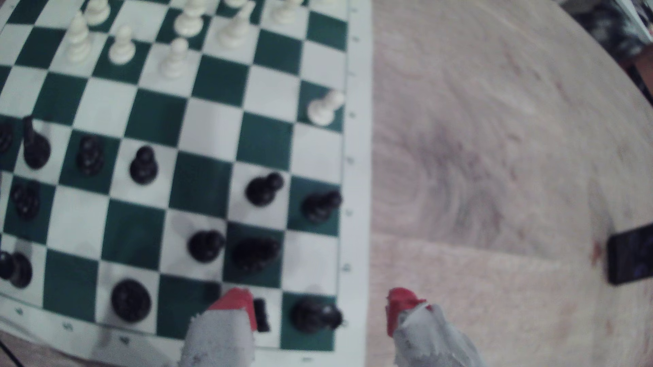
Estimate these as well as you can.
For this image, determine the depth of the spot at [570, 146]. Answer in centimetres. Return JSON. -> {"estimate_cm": 39.0}
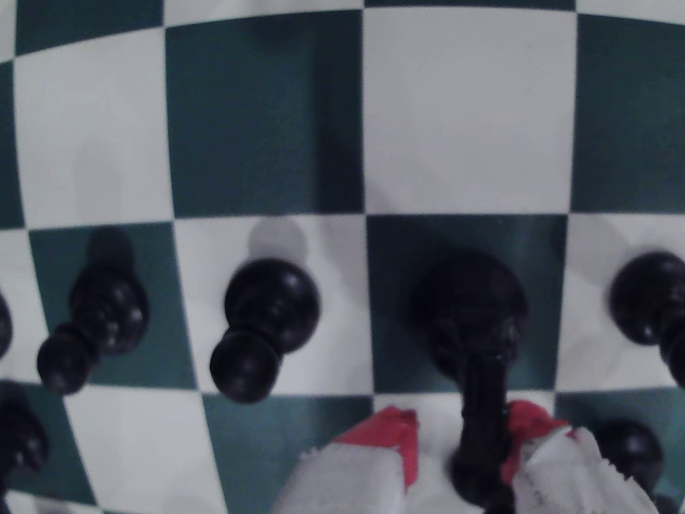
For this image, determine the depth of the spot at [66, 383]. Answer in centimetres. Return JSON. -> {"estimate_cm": 10.5}
